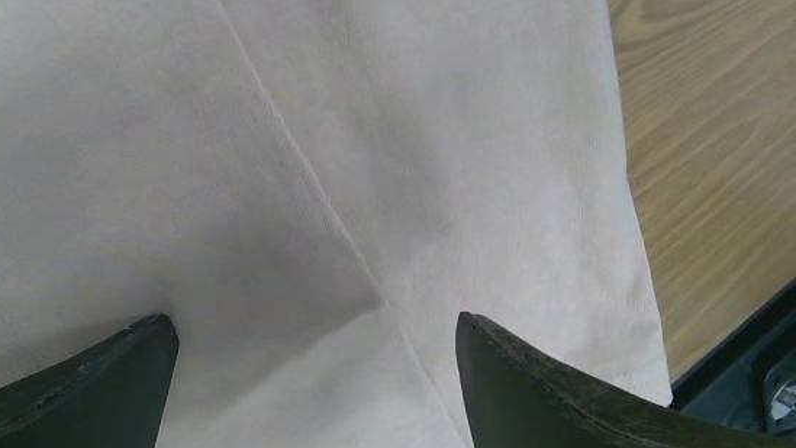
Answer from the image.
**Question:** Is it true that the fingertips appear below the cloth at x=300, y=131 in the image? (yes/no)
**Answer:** yes

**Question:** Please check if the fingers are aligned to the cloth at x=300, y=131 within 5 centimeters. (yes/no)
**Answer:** yes

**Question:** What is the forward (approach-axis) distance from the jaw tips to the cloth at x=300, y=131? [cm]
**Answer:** 3.8

